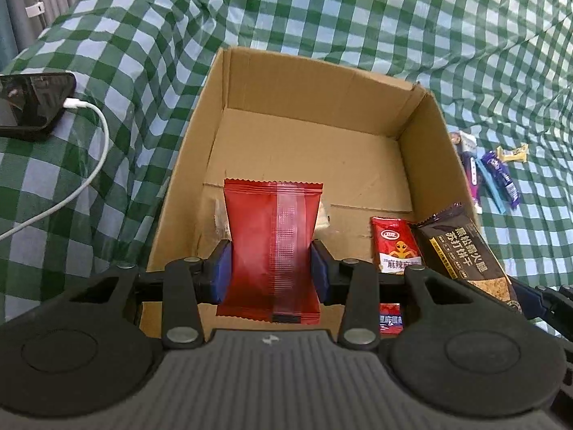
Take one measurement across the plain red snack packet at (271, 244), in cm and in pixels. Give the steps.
Real size ≈ 7.0 cm
Edge pixels: (267, 321), (275, 182)
Size in pixels = √((275 − 267)² + (321 − 182)²) = 139 px
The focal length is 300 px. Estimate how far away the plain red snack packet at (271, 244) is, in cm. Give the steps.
Distance from the camera = focal length × real size ÷ size in pixels = 300 × 7.0 ÷ 139 = 15.1 cm
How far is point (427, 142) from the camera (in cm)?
33.8
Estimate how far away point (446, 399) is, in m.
0.035
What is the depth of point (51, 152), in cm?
20.4
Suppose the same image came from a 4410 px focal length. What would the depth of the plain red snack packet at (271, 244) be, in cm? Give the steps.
Distance from the camera = focal length × real size ÷ size in pixels = 4410 × 7.0 ÷ 139 = 222.1 cm
